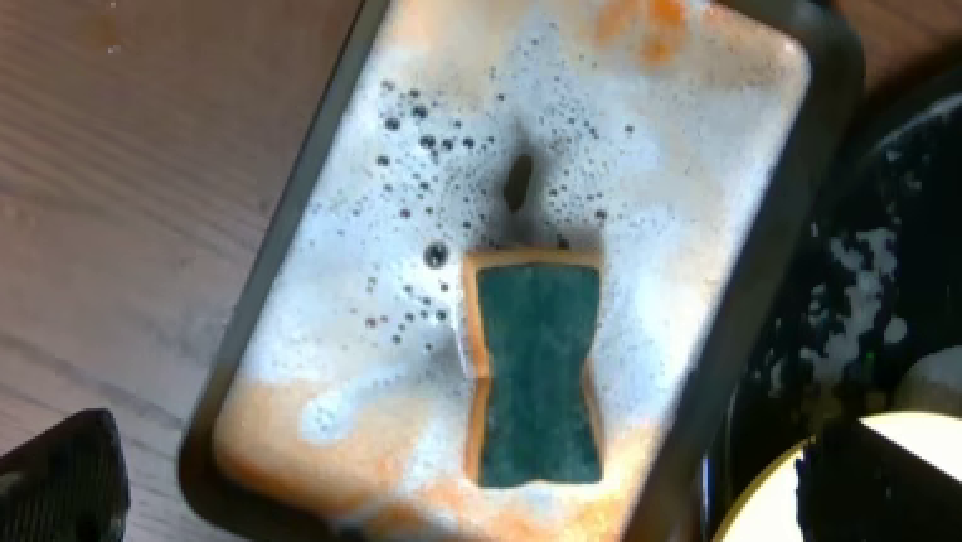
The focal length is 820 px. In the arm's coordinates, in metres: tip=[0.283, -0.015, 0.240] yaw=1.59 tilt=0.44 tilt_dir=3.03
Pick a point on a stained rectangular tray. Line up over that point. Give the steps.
Stained rectangular tray: at (394, 215)
Going straight down, the gripper lands at: (424, 237)
Gap right in the image ≈ -0.013 m
Gap up in the image ≈ 0.009 m
Image right, in the arm's axes = (cos(yaw), sin(yaw)) = (cos(1.59), sin(1.59)) = (-0.019, 1.000)
Image up, in the arm's axes = (-sin(yaw), cos(yaw)) = (-1.000, -0.019)
Move = gap right × image right + gap up × image up = -0.013 × (-0.019, 1.000) + 0.009 × (-1.000, -0.019) = (-0.009, -0.013) m
Target = tip + move = (0.283, -0.015) + (-0.009, -0.013) = (0.274, -0.028) m
Distance to move = √((-0.009)² + (-0.013)²) = 0.016 m
Already lined up (within 0.02 m)? 0.016 < 0.02, so yes
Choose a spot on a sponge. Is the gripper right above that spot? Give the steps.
Sponge: at (535, 288)
Going straight down, the gripper lands at: (424, 237)
Gap right in the image ≈ 0.044 m
Gap up in the image ≈ -0.018 m
Image right, in the arm's axes = (cos(yaw), sin(yaw)) = (cos(1.59), sin(1.59)) = (-0.019, 1.000)
Image up, in the arm's axes = (-sin(yaw), cos(yaw)) = (-1.000, -0.019)
Move = gap right × image right + gap up × image up = 0.044 × (-0.019, 1.000) + (-0.018) × (-1.000, -0.019) = (0.017, 0.044) m
Target = tip + move = (0.283, -0.015) + (0.017, 0.044) = (0.300, 0.029) m
Distance to move = √(0.017² + 0.044²) = 0.047 m
Lined up (within 0.02 m)? 0.047 ≥ 0.02, so no
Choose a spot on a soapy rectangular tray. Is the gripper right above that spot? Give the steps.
Soapy rectangular tray: at (265, 520)
Going straight down, the gripper lands at: (424, 237)
Gap right in the image ≈ -0.064 m
Gap up in the image ≈ -0.116 m
Image right, in the arm's axes = (cos(yaw), sin(yaw)) = (cos(1.59), sin(1.59)) = (-0.019, 1.000)
Image up, in the arm's axes = (-sin(yaw), cos(yaw)) = (-1.000, -0.019)
Move = gap right × image right + gap up × image up = -0.064 × (-0.019, 1.000) + (-0.116) × (-1.000, -0.019) = (0.117, -0.062) m
Target = tip + move = (0.283, -0.015) + (0.117, -0.062) = (0.400, -0.077) m
Distance to move = √(0.117² + (-0.062)²) = 0.132 m
Lined up (within 0.02 m)? 0.132 ≥ 0.02, so no
